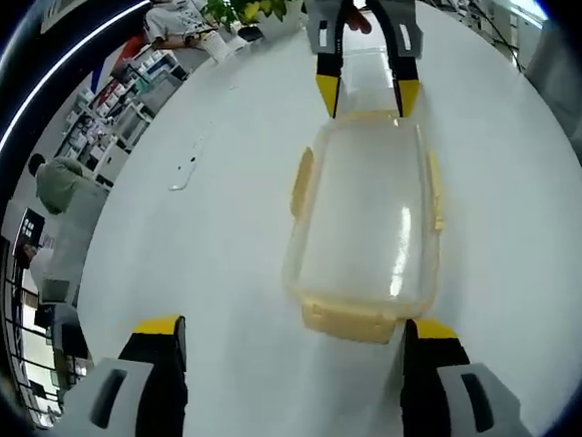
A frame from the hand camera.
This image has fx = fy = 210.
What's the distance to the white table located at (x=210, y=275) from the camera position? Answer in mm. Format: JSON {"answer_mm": 195}
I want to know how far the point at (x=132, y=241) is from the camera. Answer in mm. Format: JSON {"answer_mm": 313}
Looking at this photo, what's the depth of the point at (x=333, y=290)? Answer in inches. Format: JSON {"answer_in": 5.6}
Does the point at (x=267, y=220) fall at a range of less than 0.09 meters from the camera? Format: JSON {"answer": false}
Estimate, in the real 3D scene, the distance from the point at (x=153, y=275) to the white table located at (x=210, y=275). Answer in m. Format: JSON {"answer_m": 0.121}
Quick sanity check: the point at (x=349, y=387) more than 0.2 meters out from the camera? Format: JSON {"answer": false}
